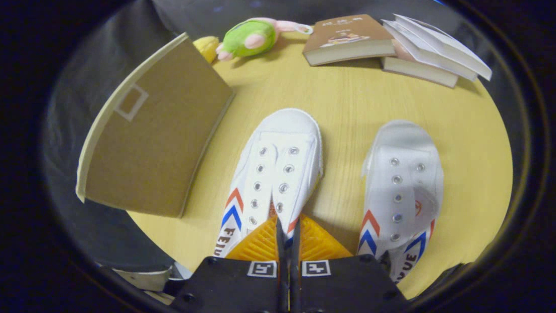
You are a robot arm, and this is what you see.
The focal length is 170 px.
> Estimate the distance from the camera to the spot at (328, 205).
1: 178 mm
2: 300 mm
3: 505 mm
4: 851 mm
1
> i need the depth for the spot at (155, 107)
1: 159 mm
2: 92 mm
1
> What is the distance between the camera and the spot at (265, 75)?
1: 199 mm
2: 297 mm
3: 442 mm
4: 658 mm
2
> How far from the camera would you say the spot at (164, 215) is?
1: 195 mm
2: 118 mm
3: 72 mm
1
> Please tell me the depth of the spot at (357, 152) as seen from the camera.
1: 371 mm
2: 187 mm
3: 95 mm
2
